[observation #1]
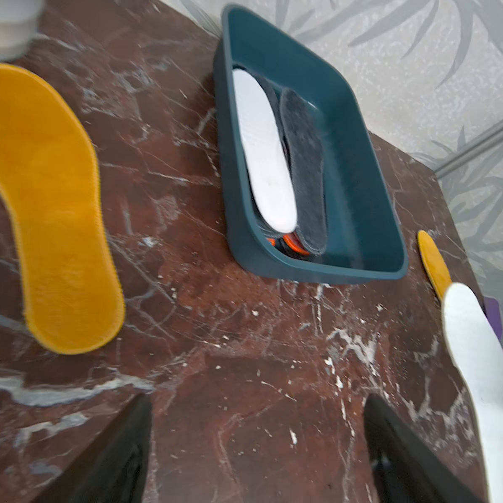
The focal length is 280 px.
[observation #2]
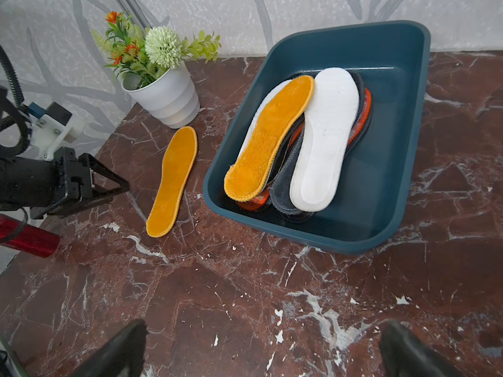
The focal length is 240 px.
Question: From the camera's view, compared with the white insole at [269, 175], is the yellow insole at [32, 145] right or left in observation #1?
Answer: Left

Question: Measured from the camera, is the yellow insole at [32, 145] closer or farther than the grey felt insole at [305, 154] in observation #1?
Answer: Closer

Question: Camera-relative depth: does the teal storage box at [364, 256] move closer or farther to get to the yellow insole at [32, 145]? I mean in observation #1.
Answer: Closer

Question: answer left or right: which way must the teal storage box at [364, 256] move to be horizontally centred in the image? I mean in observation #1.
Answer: Left

